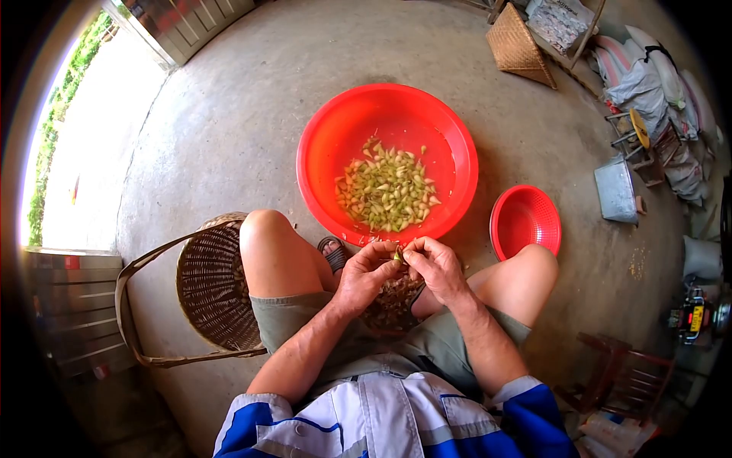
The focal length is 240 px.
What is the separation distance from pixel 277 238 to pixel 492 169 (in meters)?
0.855

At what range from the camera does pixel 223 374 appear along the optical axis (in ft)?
2.516

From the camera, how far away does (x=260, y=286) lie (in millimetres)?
342

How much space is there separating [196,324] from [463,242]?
97.3 cm

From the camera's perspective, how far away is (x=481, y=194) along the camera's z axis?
866 millimetres

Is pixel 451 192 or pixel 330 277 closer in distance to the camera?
pixel 330 277

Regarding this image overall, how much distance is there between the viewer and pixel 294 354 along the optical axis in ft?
1.025

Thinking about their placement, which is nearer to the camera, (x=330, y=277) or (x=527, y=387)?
(x=527, y=387)

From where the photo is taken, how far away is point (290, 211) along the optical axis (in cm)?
81.8

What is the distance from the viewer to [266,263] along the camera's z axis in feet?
1.131

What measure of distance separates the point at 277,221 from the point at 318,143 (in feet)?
1.498

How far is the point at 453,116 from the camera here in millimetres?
713

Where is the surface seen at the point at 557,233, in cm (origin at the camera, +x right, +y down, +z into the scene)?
(70.2, 0.5, 75.2)

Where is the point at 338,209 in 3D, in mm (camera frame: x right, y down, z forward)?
(-149, -76, 786)

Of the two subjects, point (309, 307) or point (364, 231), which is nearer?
point (309, 307)

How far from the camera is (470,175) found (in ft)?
2.335

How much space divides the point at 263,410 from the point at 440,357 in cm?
32.4

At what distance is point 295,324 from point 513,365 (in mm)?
369

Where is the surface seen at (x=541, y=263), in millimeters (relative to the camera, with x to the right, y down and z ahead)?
(302, 60, 369)

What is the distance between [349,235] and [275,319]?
35.8 centimetres

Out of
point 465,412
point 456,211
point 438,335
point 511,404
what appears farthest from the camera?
point 456,211

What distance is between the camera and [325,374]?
35.6 cm

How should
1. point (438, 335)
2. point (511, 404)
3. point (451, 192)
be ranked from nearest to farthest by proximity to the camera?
point (511, 404), point (438, 335), point (451, 192)
